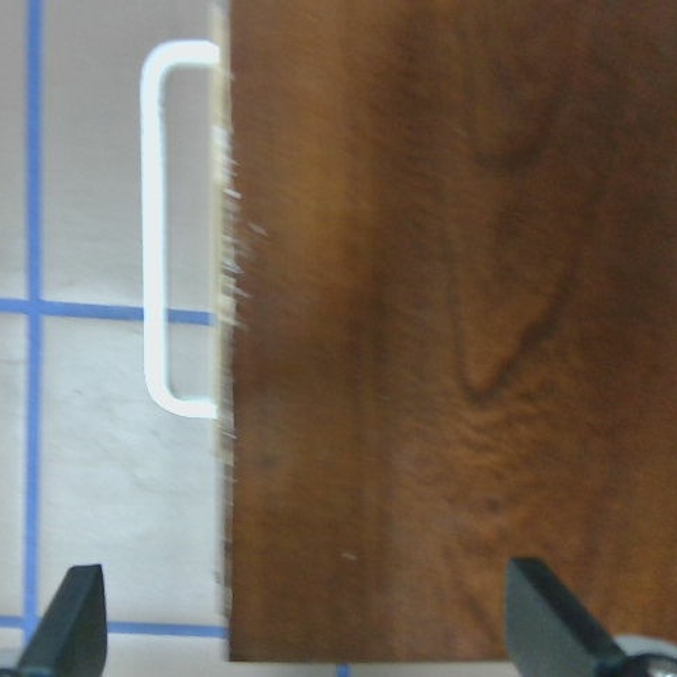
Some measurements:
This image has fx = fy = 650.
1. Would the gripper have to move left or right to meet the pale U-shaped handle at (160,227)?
left
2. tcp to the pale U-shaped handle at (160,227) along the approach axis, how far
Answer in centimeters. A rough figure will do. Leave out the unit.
31
